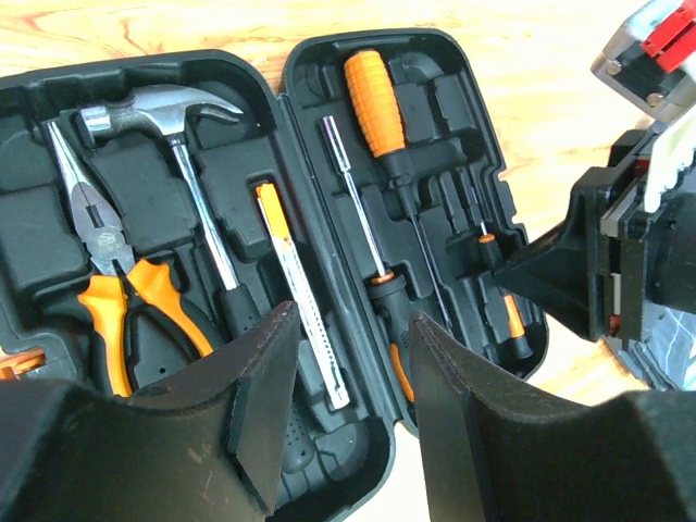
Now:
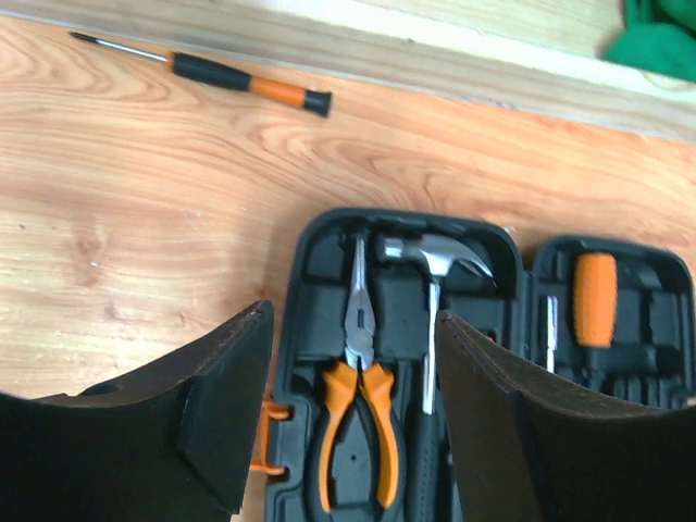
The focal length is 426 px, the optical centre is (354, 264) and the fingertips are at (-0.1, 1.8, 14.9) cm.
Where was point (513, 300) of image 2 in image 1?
[275, 130]
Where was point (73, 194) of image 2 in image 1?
out of view
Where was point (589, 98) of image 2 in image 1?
out of view
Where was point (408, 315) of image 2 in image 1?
[152, 191]
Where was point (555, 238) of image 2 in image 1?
[300, 48]
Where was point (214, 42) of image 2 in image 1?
out of view
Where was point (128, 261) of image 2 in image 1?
out of view
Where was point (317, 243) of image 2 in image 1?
out of view
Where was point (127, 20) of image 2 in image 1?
out of view
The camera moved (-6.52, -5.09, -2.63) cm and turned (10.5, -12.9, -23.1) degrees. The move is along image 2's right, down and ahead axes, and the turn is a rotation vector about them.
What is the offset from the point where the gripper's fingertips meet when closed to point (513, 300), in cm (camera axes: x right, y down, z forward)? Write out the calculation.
In image 1: (275, 130)
Lens distortion: small
Corrected for the turn = (275, 130) rotated by (-10.5, 12.9, 23.1) degrees = (412, 210)
Shift in x = 412 - 513 = -101 px
Pixels from centre = 412 - 354 = 58 px
Depth = (focal length * move right - pixels from centre * move ahead) / shift = (426 * (-6.52) - 58 * (-2.63)) / (-101) = (-2777.52 - (-152.54)) / (-101) = -2624.98 / (-101) = 26.0 cm
Right of the camera = (x - centre x) * depth / focal length = (513 - 354) * 26.0 / 426 = 9.7 cm
Down from the camera = (y - centre y) * depth / focal length = (300 - 264) * 26.0 / 426 = 2.2 cm
Offset = (right, down, depth) - fingertips = (9.7, 2.2, 26.0) - (-0.1, 1.8, 14.9) = (9.8, 0.4, 11.1) cm
Would the fingertips close on that exact spot? no
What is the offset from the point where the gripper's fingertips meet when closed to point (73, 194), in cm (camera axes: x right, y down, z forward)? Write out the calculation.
In image 1: out of view, so can't triangulate
Depth by eye: about 22.2 cm
Right of the camera: about -14.9 cm
Down from the camera: about -3.7 cm
Offset = (right, down, depth) - fingertips = (-14.9, -3.7, 22.2) - (-0.1, 1.8, 14.9) = (-14.8, -5.5, 7.3) cm
Would the fingertips close on that exact spot? no
